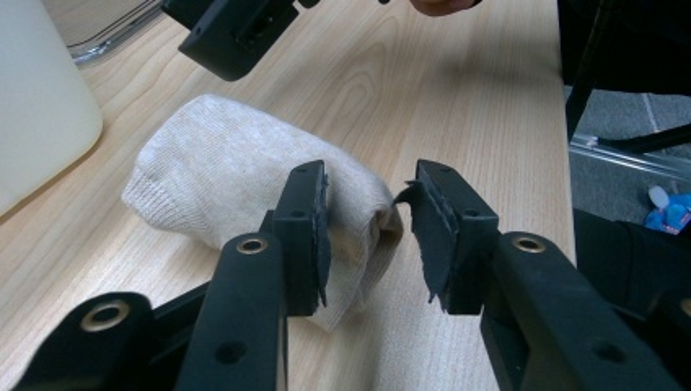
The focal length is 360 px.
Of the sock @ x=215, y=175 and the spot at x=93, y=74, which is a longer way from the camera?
The spot at x=93, y=74
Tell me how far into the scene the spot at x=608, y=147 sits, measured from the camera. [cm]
Around 107.9 cm
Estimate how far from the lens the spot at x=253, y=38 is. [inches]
Around 5.2 in
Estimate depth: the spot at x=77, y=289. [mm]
Around 129 mm
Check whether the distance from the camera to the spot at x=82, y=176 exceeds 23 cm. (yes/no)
No
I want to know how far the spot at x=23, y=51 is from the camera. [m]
Around 0.125 m
